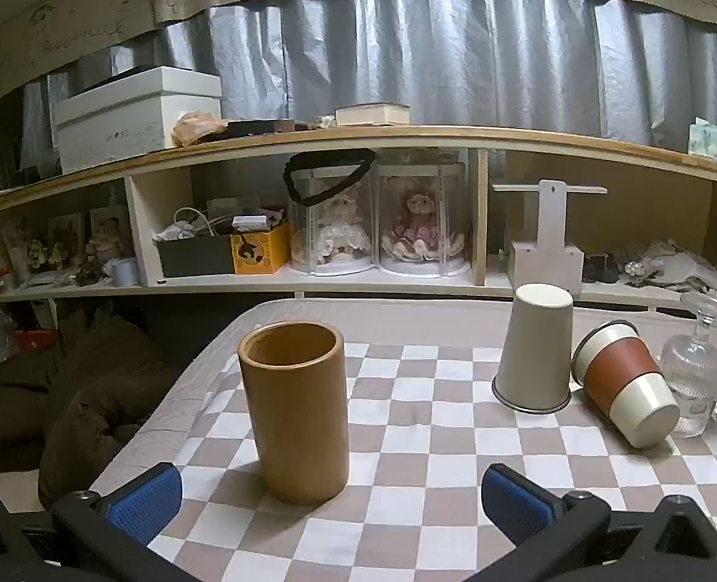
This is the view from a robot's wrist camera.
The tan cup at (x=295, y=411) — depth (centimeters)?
28.3 centimeters, roughly.

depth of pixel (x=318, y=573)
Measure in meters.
Around 0.252 meters.

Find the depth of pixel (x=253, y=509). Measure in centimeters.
Close to 30.5 centimeters.

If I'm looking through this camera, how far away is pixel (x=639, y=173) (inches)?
Estimated at 35.8 inches.

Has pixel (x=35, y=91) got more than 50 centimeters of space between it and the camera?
yes

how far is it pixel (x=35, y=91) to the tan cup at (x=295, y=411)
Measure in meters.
I get 1.535 meters.

